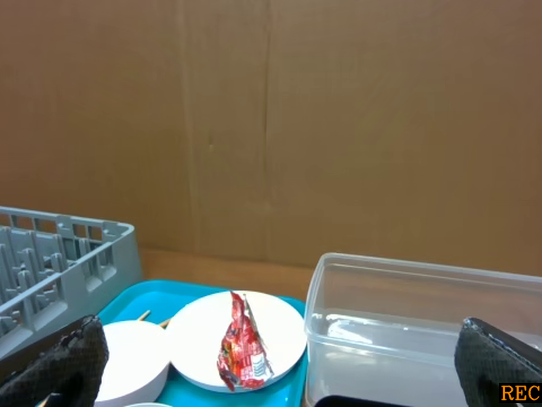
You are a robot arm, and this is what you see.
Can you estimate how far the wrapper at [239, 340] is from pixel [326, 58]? 42.4 centimetres.
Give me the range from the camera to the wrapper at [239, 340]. 44.4 centimetres.
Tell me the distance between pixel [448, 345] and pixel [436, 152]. 28.5 centimetres.
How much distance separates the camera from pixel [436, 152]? 56.9 centimetres.
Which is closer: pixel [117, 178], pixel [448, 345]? Pixel [448, 345].
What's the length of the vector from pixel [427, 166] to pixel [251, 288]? 35.1 centimetres.
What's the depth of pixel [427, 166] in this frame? 58.0 centimetres.
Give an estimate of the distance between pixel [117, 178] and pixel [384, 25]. 54.6 centimetres.
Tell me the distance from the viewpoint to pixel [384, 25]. 52.6 centimetres.
